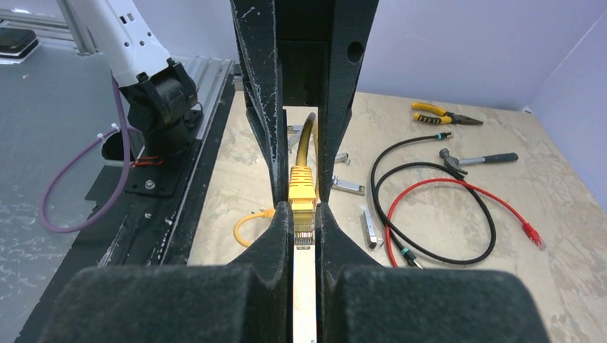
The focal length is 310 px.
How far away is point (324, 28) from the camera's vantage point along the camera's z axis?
0.160m

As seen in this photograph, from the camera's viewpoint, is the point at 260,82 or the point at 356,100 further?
the point at 356,100

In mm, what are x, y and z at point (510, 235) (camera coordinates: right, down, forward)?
(324, 96, 497)

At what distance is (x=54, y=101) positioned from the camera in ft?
1.826

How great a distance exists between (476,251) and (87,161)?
0.614 m

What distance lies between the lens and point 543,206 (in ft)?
1.804

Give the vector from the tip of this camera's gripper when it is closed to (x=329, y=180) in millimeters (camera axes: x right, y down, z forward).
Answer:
(12, -24, 14)

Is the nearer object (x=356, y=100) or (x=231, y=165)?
(x=231, y=165)

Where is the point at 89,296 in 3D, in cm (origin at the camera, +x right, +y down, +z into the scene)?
(-2.4, 1.3, 3.4)

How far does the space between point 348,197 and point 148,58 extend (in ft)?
1.129

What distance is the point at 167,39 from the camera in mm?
679

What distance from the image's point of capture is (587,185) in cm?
60.0

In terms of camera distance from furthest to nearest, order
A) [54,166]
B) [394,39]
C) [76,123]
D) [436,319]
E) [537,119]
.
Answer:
[537,119]
[394,39]
[76,123]
[54,166]
[436,319]

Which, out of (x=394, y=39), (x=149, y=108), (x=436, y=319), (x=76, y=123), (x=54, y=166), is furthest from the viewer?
(x=394, y=39)

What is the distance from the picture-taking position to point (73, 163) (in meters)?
0.472

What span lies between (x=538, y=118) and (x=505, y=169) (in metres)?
0.248

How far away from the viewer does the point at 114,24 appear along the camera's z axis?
0.357m

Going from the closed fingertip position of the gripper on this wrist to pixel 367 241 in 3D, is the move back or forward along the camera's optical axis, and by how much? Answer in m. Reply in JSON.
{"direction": "forward", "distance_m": 0.309}

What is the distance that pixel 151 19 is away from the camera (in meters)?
0.646

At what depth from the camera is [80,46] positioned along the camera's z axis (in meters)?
0.653

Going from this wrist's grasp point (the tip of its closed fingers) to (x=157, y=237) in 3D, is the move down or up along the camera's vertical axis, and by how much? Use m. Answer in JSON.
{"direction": "down", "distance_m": 0.057}

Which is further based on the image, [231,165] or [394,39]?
[394,39]

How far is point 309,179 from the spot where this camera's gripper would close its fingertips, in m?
0.026

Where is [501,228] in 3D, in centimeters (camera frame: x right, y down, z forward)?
(31.4, 8.6, 50.5)

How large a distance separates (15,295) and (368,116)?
0.604 metres

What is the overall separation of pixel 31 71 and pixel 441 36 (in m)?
0.832

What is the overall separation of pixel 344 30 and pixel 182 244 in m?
0.370
